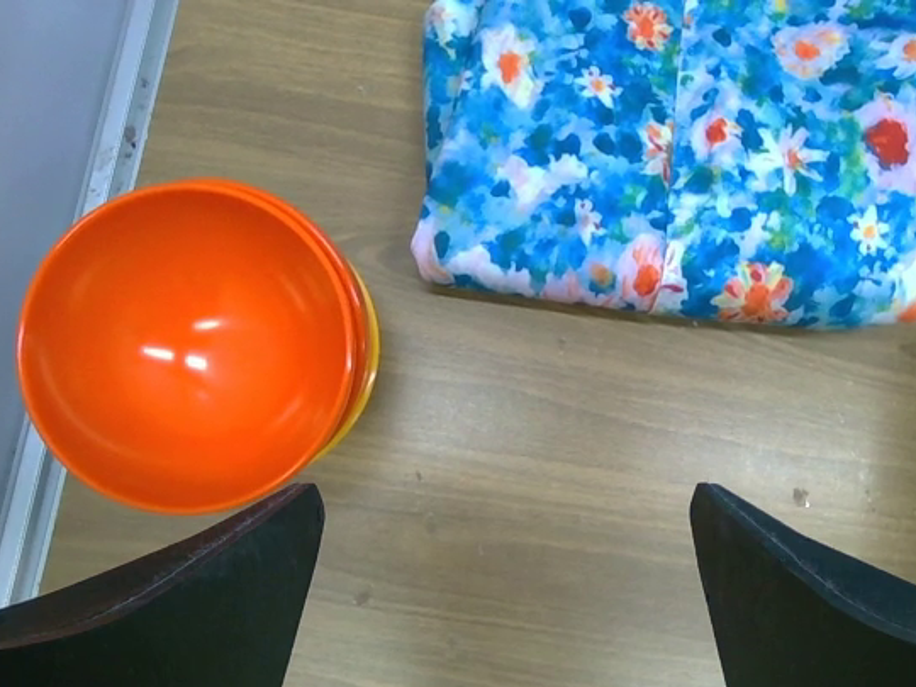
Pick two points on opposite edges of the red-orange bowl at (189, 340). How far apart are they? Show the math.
Real size ≈ 11.1 cm
Edge pixels: (88, 215), (292, 475)
Size in pixels = √((292 − 88)² + (475 − 215)²) = 330 px
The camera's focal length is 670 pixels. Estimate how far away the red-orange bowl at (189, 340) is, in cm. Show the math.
Depth = focal length × real size ÷ size in pixels = 670 × 11.1 ÷ 330 = 22.5 cm
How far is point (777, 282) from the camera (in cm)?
31.2
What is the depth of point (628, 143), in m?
0.314
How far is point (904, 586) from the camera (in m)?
0.088
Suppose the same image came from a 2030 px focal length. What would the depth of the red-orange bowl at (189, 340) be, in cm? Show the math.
Depth = focal length × real size ÷ size in pixels = 2030 × 11.1 ÷ 330 = 68.3 cm
